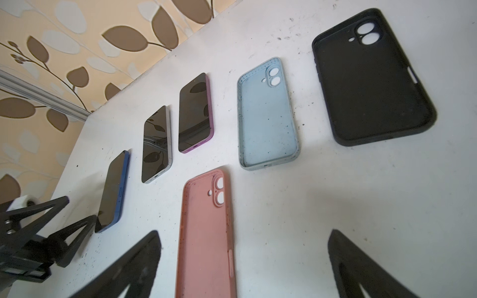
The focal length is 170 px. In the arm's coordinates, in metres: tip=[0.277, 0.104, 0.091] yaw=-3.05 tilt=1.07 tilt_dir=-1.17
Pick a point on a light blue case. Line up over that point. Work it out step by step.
Light blue case: at (269, 146)
Spot straight below the gripper: (285, 243)
Gap right in the picture ≈ -0.005 m
Gap up in the picture ≈ 0.097 m
Picture right, in the arm's axes = (cos(yaw), sin(yaw)) = (cos(-3.05), sin(-3.05)) = (-0.996, -0.091)
Picture up, in the arm's axes = (-sin(yaw), cos(yaw)) = (0.091, -0.996)
Move = gap right * picture right + gap up * picture up = -0.005 * (-0.996, -0.091) + 0.097 * (0.091, -0.996) = (0.014, -0.096) m
Target = tip + move = (0.277, 0.104) + (0.014, -0.096) = (0.291, 0.008) m
Distance to move = sqrt(0.014^2 + (-0.096)^2) = 0.097 m
Lined up already (within 0.02 m)? 0.097 >= 0.02, so no
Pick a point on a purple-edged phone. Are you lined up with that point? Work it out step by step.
Purple-edged phone: at (196, 123)
Spot straight below the gripper: (285, 243)
Gap right in the picture ≈ -0.127 m
Gap up in the picture ≈ 0.168 m
Picture right, in the arm's axes = (cos(yaw), sin(yaw)) = (cos(-3.05), sin(-3.05)) = (-0.996, -0.091)
Picture up, in the arm's axes = (-sin(yaw), cos(yaw)) = (0.091, -0.996)
Move = gap right * picture right + gap up * picture up = -0.127 * (-0.996, -0.091) + 0.168 * (0.091, -0.996) = (0.142, -0.156) m
Target = tip + move = (0.277, 0.104) + (0.142, -0.156) = (0.419, -0.052) m
Distance to move = sqrt(0.142^2 + (-0.156)^2) = 0.211 m
Lined up (within 0.02 m)? 0.211 >= 0.02, so no
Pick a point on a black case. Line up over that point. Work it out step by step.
Black case: at (380, 107)
Spot straight below the gripper: (285, 243)
Gap right in the picture ≈ 0.107 m
Gap up in the picture ≈ 0.103 m
Picture right, in the arm's axes = (cos(yaw), sin(yaw)) = (cos(-3.05), sin(-3.05)) = (-0.996, -0.091)
Picture up, in the arm's axes = (-sin(yaw), cos(yaw)) = (0.091, -0.996)
Move = gap right * picture right + gap up * picture up = 0.107 * (-0.996, -0.091) + 0.103 * (0.091, -0.996) = (-0.097, -0.112) m
Target = tip + move = (0.277, 0.104) + (-0.097, -0.112) = (0.180, -0.008) m
Distance to move = sqrt((-0.097)^2 + (-0.112)^2) = 0.148 m
Lined up already (within 0.02 m)? 0.148 >= 0.02, so no
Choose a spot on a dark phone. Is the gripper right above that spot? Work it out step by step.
Dark phone: at (111, 200)
Spot straight below the gripper: (285, 243)
Gap right in the picture ≈ -0.332 m
Gap up in the picture ≈ 0.073 m
Picture right, in the arm's axes = (cos(yaw), sin(yaw)) = (cos(-3.05), sin(-3.05)) = (-0.996, -0.091)
Picture up, in the arm's axes = (-sin(yaw), cos(yaw)) = (0.091, -0.996)
Move = gap right * picture right + gap up * picture up = -0.332 * (-0.996, -0.091) + 0.073 * (0.091, -0.996) = (0.337, -0.042) m
Target = tip + move = (0.277, 0.104) + (0.337, -0.042) = (0.614, 0.062) m
Distance to move = sqrt(0.337^2 + (-0.042)^2) = 0.340 m
Lined up (within 0.02 m)? 0.340 >= 0.02, so no
